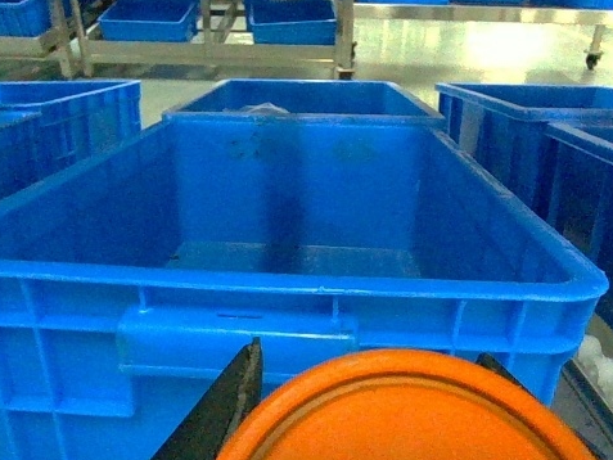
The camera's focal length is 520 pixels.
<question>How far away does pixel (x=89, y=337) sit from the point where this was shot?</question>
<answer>23.4cm</answer>
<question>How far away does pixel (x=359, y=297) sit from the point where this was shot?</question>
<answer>21.8cm</answer>
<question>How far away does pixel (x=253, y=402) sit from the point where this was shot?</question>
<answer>7.5cm</answer>
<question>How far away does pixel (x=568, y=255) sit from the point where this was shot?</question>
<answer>25.0cm</answer>
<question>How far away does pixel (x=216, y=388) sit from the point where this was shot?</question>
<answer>7.5cm</answer>
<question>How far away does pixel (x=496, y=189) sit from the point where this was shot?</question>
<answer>36.7cm</answer>
